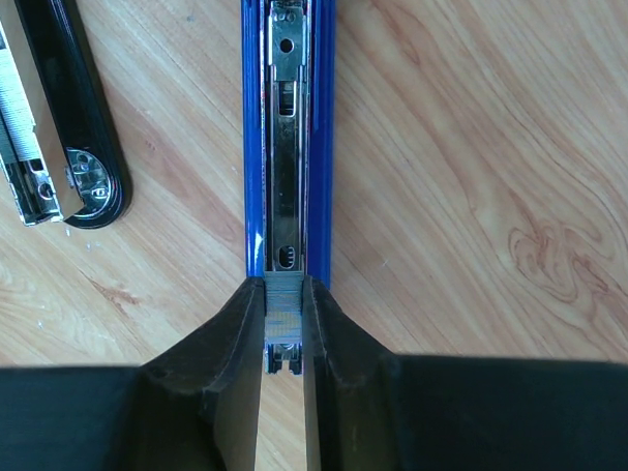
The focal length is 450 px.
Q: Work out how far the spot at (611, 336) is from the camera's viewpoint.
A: approx. 21.1 cm
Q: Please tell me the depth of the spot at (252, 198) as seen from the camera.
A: approx. 15.8 cm
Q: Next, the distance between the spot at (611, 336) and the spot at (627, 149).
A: approx. 8.7 cm
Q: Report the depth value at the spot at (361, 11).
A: approx. 15.7 cm
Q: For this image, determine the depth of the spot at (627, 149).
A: approx. 17.8 cm
